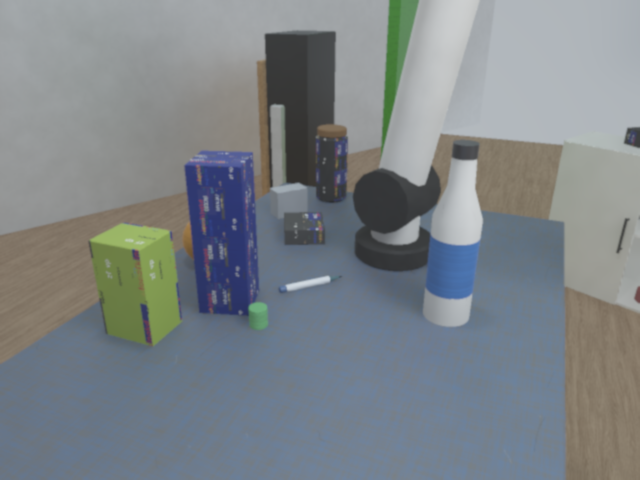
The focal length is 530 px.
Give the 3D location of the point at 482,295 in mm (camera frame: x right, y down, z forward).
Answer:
(230, 79, 751)

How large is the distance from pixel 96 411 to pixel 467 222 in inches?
17.78

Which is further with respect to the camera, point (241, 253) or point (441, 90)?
point (441, 90)

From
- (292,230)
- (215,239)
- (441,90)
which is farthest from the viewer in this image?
(292,230)

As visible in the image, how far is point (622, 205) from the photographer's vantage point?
6.909ft

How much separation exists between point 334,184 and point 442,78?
1.337ft

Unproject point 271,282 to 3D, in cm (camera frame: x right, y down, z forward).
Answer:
(-7.2, 6.3, 78.2)

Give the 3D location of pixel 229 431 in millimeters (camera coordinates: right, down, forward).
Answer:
(-87, 185, 510)

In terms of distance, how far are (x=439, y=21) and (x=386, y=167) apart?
0.211 meters

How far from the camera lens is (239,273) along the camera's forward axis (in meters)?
0.673

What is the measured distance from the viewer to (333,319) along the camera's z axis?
2.269 ft

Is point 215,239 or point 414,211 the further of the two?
point 414,211

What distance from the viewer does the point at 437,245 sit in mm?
645

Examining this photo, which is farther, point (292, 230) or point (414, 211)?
point (292, 230)

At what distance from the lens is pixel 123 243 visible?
0.598 metres

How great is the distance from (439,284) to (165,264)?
33.5cm

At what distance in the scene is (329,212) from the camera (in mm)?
1044

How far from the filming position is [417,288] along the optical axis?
768mm

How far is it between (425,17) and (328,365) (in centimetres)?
45.0

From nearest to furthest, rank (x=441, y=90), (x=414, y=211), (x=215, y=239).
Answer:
(x=215, y=239) < (x=441, y=90) < (x=414, y=211)

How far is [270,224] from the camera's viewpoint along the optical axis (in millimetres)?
986

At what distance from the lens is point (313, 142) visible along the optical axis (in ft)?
8.981

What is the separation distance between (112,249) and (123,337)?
0.120m
